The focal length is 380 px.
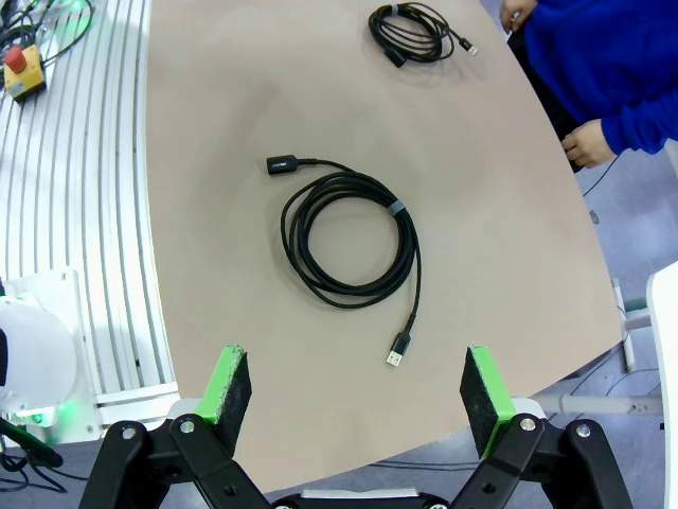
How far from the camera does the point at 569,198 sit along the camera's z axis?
510mm

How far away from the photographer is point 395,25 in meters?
0.510

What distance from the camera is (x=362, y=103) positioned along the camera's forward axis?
46.0cm

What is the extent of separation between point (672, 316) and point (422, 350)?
545 mm

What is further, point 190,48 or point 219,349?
point 190,48

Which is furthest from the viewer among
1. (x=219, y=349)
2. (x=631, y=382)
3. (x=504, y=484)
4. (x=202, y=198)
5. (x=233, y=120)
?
(x=631, y=382)

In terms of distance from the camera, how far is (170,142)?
1.279 ft

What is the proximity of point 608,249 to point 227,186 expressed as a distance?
6.615ft

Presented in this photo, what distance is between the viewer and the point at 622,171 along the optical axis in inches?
76.14

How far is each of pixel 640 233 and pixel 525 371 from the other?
2.137 meters

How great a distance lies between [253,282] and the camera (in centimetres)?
37.4

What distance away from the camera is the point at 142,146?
0.529 metres

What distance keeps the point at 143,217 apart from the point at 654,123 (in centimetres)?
86.3

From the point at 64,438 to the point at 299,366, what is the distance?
0.366m

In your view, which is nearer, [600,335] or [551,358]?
[551,358]

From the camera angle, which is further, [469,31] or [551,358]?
[469,31]

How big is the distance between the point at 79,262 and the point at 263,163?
315 millimetres

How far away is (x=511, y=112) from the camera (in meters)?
0.525

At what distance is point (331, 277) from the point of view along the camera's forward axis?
382 mm

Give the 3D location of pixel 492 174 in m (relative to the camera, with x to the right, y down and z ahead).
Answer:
(0.201, -0.118, 0.480)

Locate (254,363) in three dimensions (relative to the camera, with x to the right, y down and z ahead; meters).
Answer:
(-0.083, 0.096, 0.354)

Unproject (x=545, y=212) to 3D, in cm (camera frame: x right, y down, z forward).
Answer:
(28.6, -7.0, 48.8)

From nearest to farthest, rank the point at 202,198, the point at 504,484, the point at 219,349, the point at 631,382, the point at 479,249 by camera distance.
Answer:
the point at 504,484 → the point at 219,349 → the point at 202,198 → the point at 479,249 → the point at 631,382
